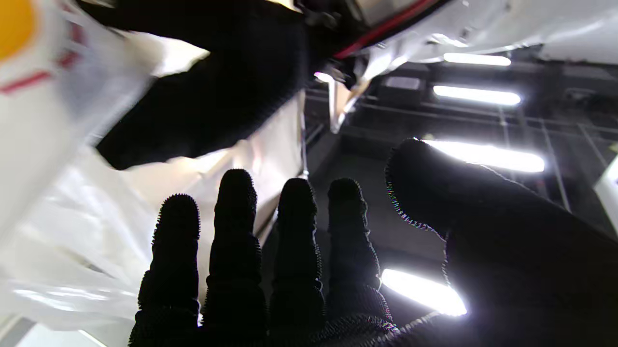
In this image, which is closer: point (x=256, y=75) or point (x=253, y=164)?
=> Point (x=256, y=75)
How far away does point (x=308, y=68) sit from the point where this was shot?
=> 14.8cm
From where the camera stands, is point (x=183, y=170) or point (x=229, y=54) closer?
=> Point (x=229, y=54)
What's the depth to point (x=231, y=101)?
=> 13.1cm
